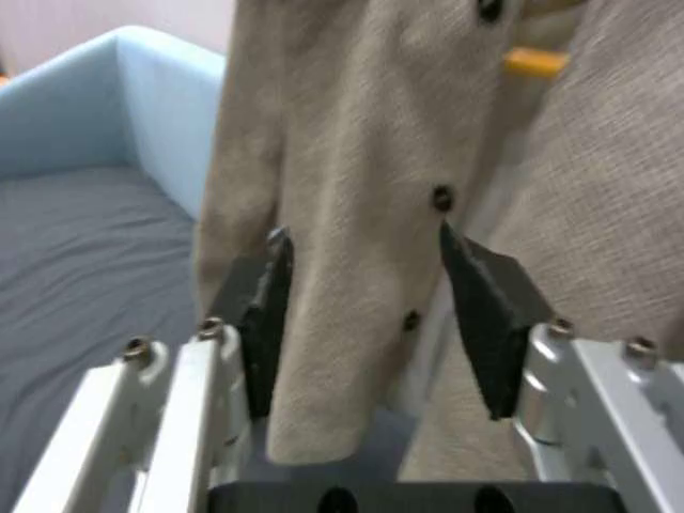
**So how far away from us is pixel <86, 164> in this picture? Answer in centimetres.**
131.5 centimetres.

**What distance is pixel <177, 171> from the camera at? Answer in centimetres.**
121.1 centimetres.

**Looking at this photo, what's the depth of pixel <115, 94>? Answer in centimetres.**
131.5 centimetres.

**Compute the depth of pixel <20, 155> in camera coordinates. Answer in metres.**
1.181 metres.

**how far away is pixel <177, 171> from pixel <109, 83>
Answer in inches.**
15.9 inches.

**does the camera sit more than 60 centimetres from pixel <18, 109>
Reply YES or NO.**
YES.

